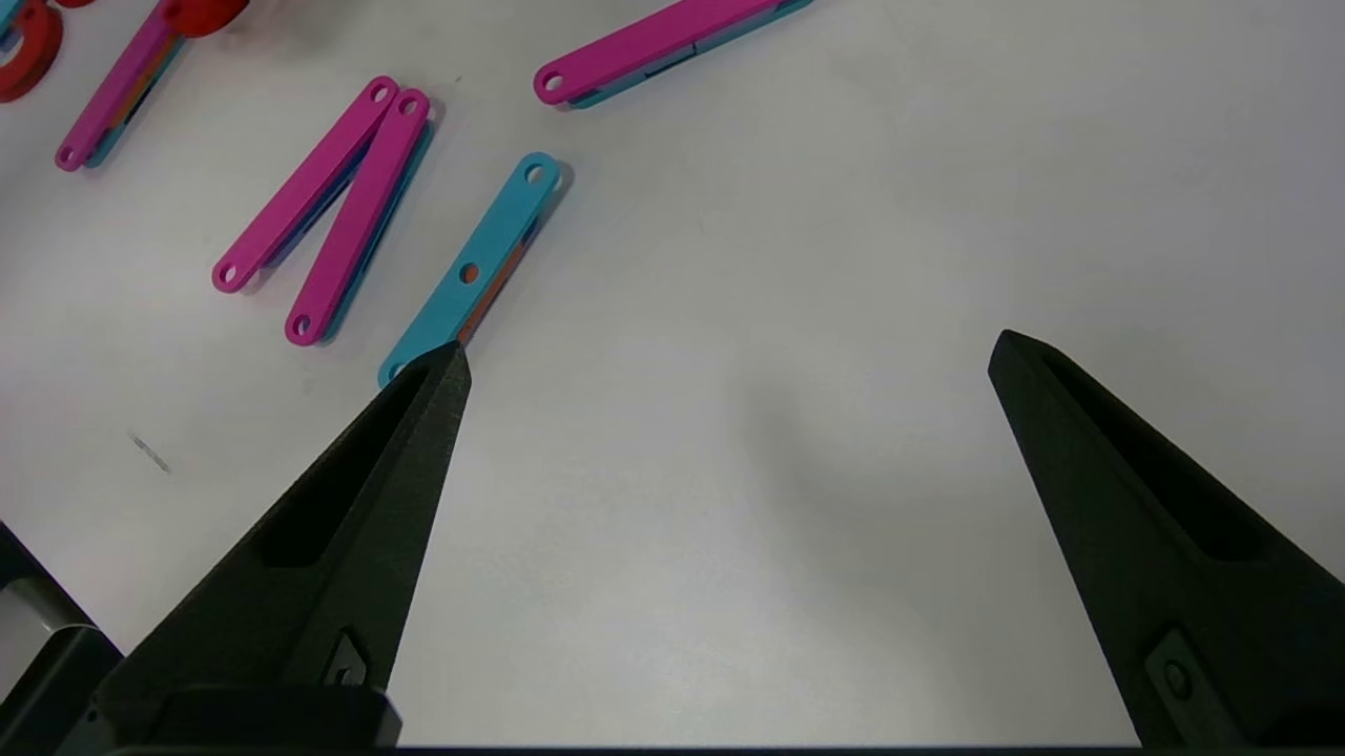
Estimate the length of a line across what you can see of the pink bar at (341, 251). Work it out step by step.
True size ≈ 12.9 cm
Edges: (297, 345), (419, 91)
Apparent size = √((419 - 297)² + (345 - 91)²) = 282 px
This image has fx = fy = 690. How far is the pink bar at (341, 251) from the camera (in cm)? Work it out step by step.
Distance = focal length · true size / apparent size = 690 · 12.9 / 282 = 31.6 cm
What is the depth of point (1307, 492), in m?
0.198
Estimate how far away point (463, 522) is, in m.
0.269
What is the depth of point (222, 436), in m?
0.314
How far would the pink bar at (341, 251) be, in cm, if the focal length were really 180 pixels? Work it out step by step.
Distance = focal length · true size / apparent size = 180 · 12.9 / 282 = 8.2 cm
